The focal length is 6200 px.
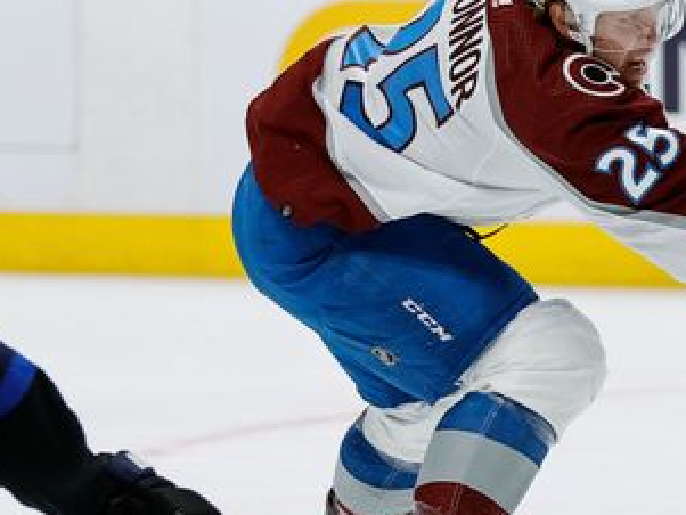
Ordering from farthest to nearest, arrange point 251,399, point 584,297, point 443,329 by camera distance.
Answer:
point 584,297, point 251,399, point 443,329

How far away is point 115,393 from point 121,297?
11.8 ft

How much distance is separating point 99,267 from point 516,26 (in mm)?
10125

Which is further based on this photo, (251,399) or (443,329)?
(251,399)

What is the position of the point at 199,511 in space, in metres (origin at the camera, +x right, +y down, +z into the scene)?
(-0.16, 0.28, 6.85)

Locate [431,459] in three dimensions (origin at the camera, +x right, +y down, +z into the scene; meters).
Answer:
(0.12, 0.27, 8.21)

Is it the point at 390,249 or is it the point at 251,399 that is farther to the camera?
the point at 251,399

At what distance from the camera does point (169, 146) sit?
18022 mm

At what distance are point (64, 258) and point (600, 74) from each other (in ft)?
33.8

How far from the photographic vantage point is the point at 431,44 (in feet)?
27.4

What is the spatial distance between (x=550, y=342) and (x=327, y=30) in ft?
31.1

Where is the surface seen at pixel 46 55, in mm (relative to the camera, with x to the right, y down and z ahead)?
(-865, -589, 18140)

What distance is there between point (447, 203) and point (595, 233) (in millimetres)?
9037

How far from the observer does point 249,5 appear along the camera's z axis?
17.9m

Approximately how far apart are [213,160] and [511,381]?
977 cm

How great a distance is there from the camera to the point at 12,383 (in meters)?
6.65

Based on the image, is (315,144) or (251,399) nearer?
(315,144)

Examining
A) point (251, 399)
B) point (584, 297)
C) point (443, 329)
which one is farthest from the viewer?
point (584, 297)

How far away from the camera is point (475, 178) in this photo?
840 cm

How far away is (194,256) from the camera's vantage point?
59.0 feet

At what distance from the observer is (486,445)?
8.13 m

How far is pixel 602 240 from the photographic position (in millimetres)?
17471

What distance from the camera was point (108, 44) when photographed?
18102mm
